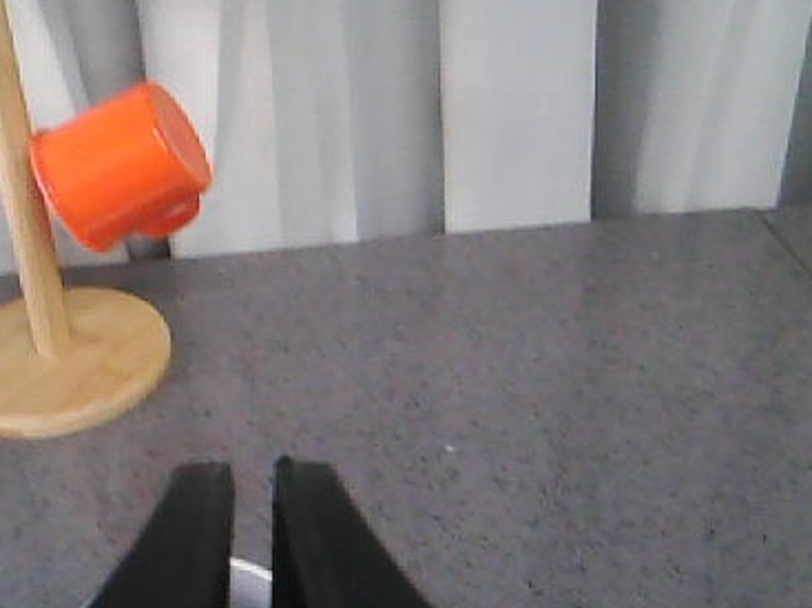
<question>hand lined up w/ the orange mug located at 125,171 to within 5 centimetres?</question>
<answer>no</answer>
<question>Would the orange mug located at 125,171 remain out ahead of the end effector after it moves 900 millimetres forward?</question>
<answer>no</answer>
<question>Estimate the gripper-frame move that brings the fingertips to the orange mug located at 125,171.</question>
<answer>left 6.6 centimetres / down 6.7 centimetres / forward 42.3 centimetres</answer>
